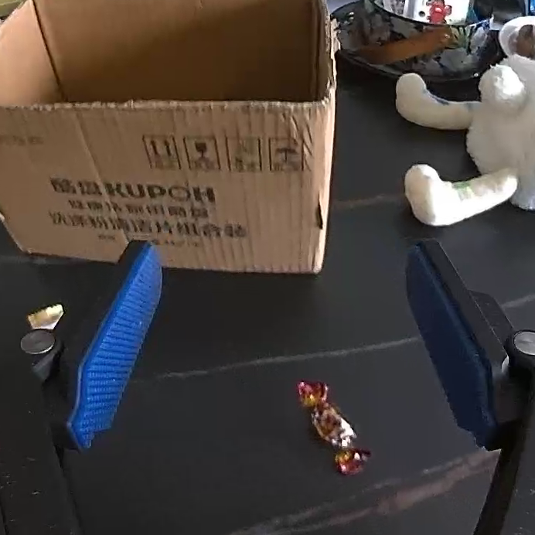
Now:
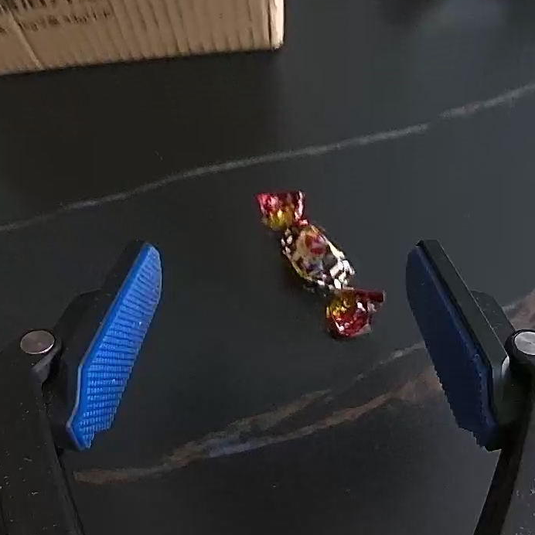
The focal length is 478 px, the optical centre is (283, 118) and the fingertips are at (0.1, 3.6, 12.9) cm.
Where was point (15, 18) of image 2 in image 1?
[126, 234]
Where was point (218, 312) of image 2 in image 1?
[264, 453]
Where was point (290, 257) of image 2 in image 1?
[316, 425]
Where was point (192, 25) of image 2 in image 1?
[259, 258]
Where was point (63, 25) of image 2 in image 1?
[162, 245]
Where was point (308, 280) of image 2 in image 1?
[325, 439]
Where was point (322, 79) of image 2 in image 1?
[348, 300]
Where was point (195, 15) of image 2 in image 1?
[261, 253]
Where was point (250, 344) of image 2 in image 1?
[284, 473]
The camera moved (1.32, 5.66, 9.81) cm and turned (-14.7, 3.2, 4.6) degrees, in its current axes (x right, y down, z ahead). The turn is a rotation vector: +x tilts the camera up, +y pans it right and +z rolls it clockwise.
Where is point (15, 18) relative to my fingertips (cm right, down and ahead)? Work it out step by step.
In image 1: (126, 234)
Lens distortion: too large to triangulate
Estimated depth: about 20.2 cm
Right of the camera: about -13.0 cm
Down from the camera: about -4.8 cm
From the fingertips = (right, down, depth) - fingertips = (-13.0, -4.8, 20.2) - (0.1, 3.6, 12.9) = (-13.1, -8.4, 7.3) cm
Between the fingers? no
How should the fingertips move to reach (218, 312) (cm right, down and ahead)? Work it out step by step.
In image 1: (264, 453)
Lens distortion: too large to triangulate
Estimated depth: about 16.2 cm
Right of the camera: about -2.3 cm
Down from the camera: about 7.0 cm
From the fingertips = (right, down, depth) - fingertips = (-2.3, 7.0, 16.2) - (0.1, 3.6, 12.9) = (-2.4, 3.4, 3.3) cm
Between the fingers? no
